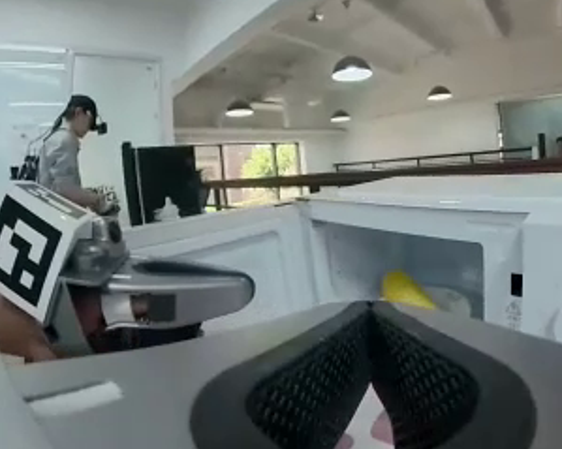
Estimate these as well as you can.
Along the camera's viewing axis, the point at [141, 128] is 115.2 inches out.
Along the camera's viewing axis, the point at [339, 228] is 19.5 inches out.
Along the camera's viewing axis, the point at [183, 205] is 68.5 inches out.
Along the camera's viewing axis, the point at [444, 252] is 20.7 inches out.
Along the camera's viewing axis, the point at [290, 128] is 205.0 inches out.
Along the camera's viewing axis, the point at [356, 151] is 207.1 inches out.
